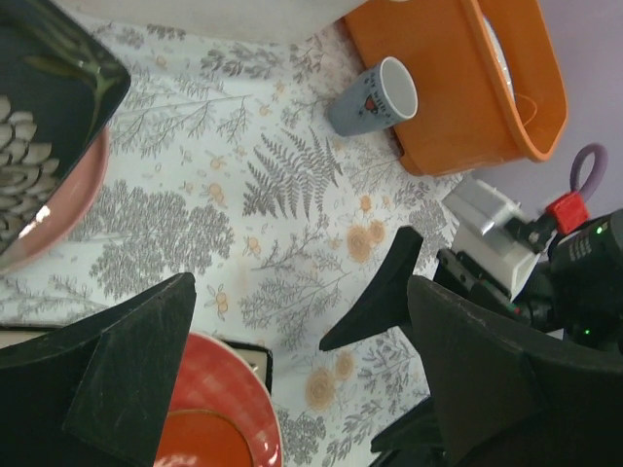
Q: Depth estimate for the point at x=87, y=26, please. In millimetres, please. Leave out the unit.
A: 286
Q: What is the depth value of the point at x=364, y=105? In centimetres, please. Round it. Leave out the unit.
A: 41
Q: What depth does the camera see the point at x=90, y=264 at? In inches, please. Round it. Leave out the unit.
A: 10
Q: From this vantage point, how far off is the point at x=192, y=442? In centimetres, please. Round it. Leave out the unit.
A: 26
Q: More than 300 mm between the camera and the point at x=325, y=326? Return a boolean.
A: True
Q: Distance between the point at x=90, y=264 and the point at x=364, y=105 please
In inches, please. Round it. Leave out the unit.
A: 12
